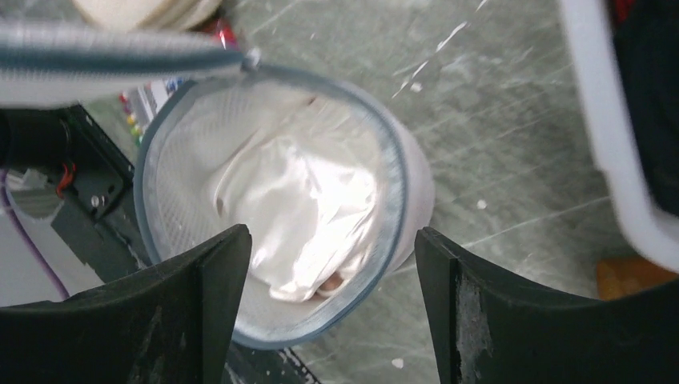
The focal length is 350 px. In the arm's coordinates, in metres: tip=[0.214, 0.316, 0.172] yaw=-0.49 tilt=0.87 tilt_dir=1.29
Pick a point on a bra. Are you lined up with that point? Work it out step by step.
Bra: pixel (296, 192)
Where the gripper would land, going straight down: (385, 207)
Offset right in the image ≈ -0.050 m
Offset up in the image ≈ 0.015 m
Image right, in the arm's axes = (cos(yaw), sin(yaw)) = (cos(-0.49), sin(-0.49)) = (0.882, -0.471)
Image up, in the arm's axes = (-sin(yaw), cos(yaw)) = (0.471, 0.882)
Move = offset right × image right + offset up × image up = -0.050 × (0.882, -0.471) + 0.015 × (0.471, 0.882) = (-0.037, 0.037) m
Target = tip + move = (0.214, 0.316) + (-0.037, 0.037) = (0.177, 0.353) m
Length of the move = √((-0.037)² + 0.037²) = 0.052 m
Lined up (within 0.02 m)? 0.052 ≥ 0.02, so no
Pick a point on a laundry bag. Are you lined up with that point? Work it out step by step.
Laundry bag: pixel (392, 192)
Where the gripper would land, going straight down: (385, 207)
Offset right in the image ≈ 0.024 m
Offset up in the image ≈ 0.017 m
Image right, in the arm's axes = (cos(yaw), sin(yaw)) = (cos(-0.49), sin(-0.49)) = (0.882, -0.471)
Image up, in the arm's axes = (-sin(yaw), cos(yaw)) = (0.471, 0.882)
Move = offset right × image right + offset up × image up = 0.024 × (0.882, -0.471) + 0.017 × (0.471, 0.882) = (0.029, 0.004) m
Target = tip + move = (0.214, 0.316) + (0.029, 0.004) = (0.243, 0.320) m
Length of the move = √(0.029² + 0.004²) = 0.029 m
Lined up (within 0.02 m)? 0.029 ≥ 0.02, so no
